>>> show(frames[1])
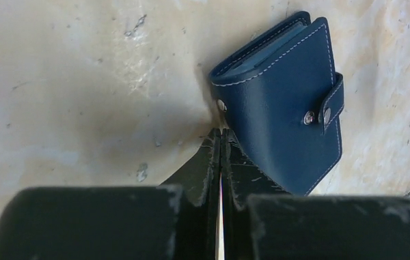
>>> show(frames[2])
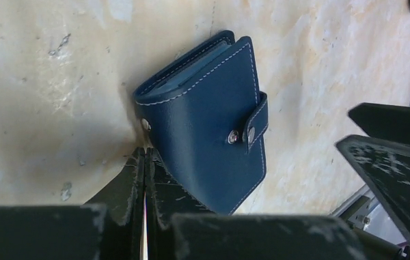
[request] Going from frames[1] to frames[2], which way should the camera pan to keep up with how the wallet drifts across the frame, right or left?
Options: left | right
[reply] left
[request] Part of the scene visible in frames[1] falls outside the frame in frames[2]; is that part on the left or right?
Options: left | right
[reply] left
